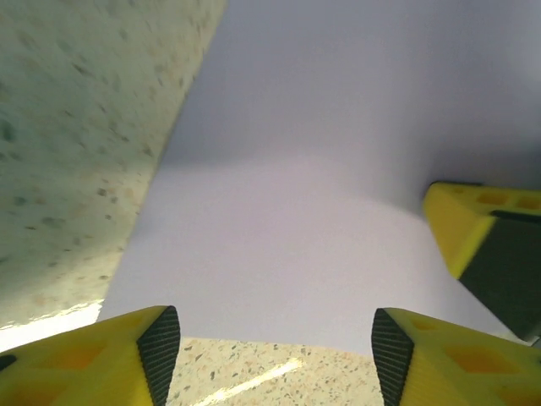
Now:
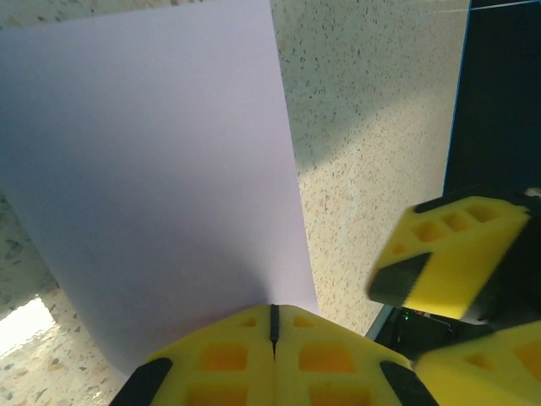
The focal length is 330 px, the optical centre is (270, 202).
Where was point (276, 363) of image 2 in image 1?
on the gripper
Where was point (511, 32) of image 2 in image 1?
out of view
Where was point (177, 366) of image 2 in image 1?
on the gripper
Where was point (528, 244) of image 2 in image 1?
out of view
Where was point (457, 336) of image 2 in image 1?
out of view
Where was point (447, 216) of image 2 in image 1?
out of view
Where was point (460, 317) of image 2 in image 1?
out of view
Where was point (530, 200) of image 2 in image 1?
out of view
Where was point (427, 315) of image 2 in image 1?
out of view
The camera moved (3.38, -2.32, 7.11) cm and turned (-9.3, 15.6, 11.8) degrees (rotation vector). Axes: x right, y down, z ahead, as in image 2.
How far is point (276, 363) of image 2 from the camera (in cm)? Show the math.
Same point in image 1: it moves with the camera, so can't triangulate
Estimated depth ≈ 6.1 cm
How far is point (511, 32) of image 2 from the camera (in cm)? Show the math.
Same point in image 1: out of view, so can't triangulate
Estimated depth ≈ 51.7 cm
